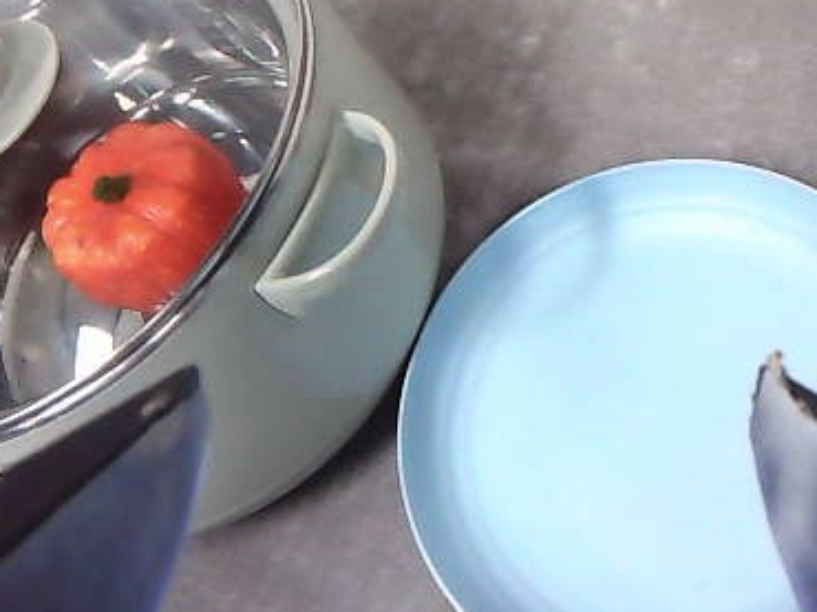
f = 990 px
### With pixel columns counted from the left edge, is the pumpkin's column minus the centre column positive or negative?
Negative

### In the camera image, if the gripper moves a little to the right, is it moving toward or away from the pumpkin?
Away from

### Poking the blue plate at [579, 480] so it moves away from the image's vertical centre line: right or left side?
Left

